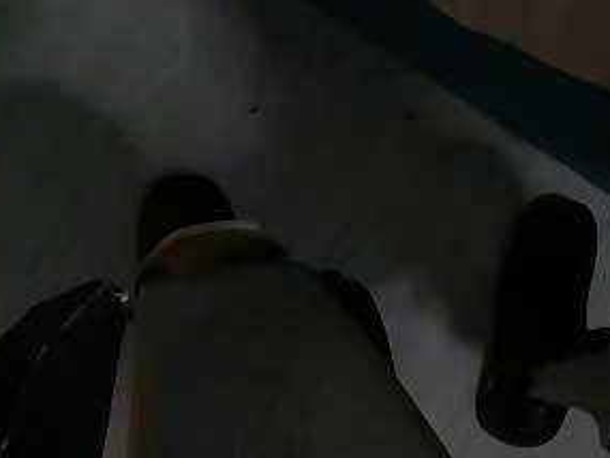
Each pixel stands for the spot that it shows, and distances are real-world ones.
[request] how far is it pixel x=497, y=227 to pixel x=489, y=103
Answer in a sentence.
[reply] The real-world distance between pixel x=497, y=227 and pixel x=489, y=103 is approximately 0.093 meters.
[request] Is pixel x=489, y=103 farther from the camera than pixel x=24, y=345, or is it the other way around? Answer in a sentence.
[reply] Checking pixel x=489, y=103 against pixel x=24, y=345, the farther from the camera turns out to be pixel x=489, y=103.
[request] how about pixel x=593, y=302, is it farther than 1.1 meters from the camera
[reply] No
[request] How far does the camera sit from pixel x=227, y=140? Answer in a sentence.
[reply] Pixel x=227, y=140 lies at roughly 0.585 meters from the camera.
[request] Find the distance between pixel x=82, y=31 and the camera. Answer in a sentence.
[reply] Measured from the camera, pixel x=82, y=31 is 0.569 meters away.
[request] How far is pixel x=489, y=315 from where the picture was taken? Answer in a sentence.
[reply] From the lens, pixel x=489, y=315 is about 0.620 meters away.
